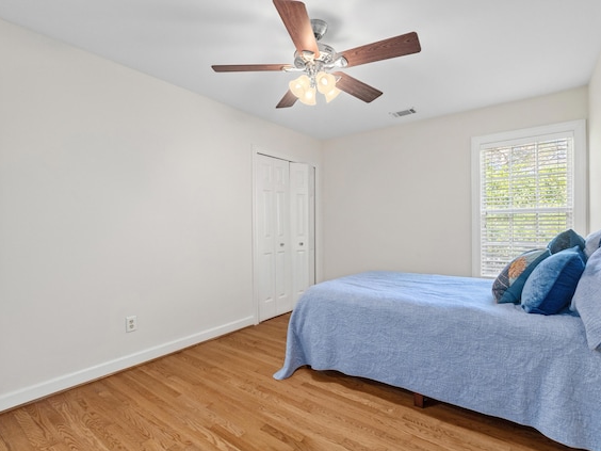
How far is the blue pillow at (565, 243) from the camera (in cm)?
208.8
